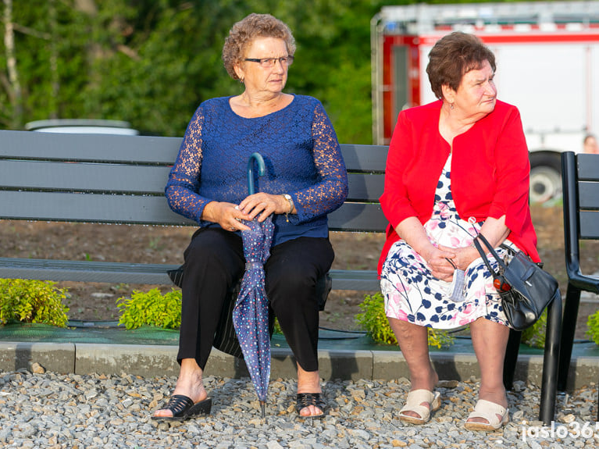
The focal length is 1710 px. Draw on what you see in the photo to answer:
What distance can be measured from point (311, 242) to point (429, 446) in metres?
1.13

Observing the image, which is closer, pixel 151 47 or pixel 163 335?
pixel 163 335

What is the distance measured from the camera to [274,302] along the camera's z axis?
628 cm

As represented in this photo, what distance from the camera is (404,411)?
20.9 ft

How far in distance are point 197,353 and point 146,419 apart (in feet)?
1.03

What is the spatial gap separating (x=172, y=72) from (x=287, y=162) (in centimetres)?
2667

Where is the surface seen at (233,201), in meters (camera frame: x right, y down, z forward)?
(-0.26, -0.09, 6.90)

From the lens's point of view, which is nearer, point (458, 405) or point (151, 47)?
point (458, 405)

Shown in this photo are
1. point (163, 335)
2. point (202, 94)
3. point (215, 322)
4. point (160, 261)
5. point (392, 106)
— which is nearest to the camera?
point (215, 322)

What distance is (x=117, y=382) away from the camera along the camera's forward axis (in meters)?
7.06

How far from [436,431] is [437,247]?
69 cm

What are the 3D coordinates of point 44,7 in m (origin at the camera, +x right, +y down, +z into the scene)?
(-5.02, -4.28, 33.75)

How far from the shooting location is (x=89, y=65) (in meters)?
34.6

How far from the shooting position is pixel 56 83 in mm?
35223

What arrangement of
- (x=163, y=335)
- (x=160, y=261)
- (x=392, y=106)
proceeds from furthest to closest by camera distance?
(x=392, y=106)
(x=160, y=261)
(x=163, y=335)

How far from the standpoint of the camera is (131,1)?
33.6 meters

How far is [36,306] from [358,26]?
39.9m

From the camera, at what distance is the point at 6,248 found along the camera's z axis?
40.7ft

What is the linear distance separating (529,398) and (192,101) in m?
29.5

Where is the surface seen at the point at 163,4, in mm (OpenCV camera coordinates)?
(-2687, -4355, 33846)

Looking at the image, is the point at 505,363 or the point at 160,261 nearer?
the point at 505,363

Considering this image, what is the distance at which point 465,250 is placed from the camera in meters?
6.30

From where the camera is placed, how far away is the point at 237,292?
6508 mm
